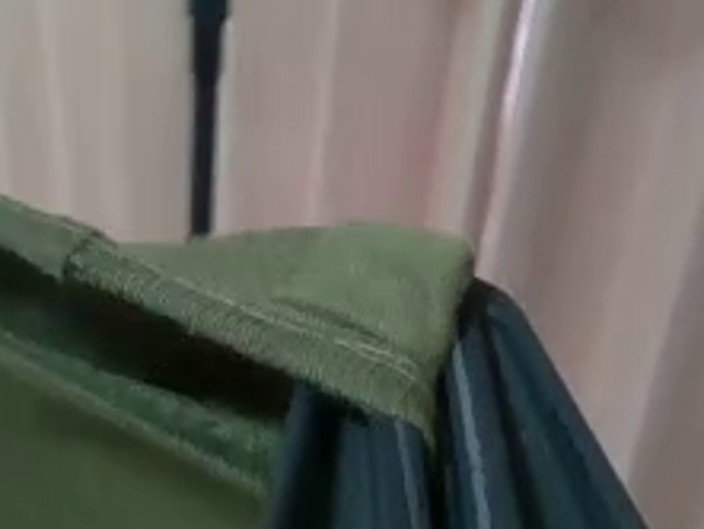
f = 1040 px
Input: Give me the range from the camera to the spot at pixel (154, 36). In m, please. A rough figure will do.
Output: 1.13
Input: For this photo, is the spot at pixel (622, 160) or the spot at pixel (87, 55) closer to the camera?
Output: spot at pixel (622, 160)
Input: Range to the spot at pixel (664, 275)? In m, please. A rough figure will do.
Output: 0.87
Input: farther from camera: the spot at pixel (603, 30) than the spot at pixel (371, 157)?
Output: nope
Input: What's the spatial distance between the spot at pixel (660, 227) and the spot at pixel (622, 160)? In m, please. A rough figure will do.
Output: 0.06
Input: How long would a straight line from the spot at pixel (603, 30) to the spot at pixel (87, 55) be? In m, please. A rough figure will do.
Output: 0.61
Input: How much distance separates the camera from the spot at pixel (660, 227)? In m, please. A rough figure will do.
Output: 0.86
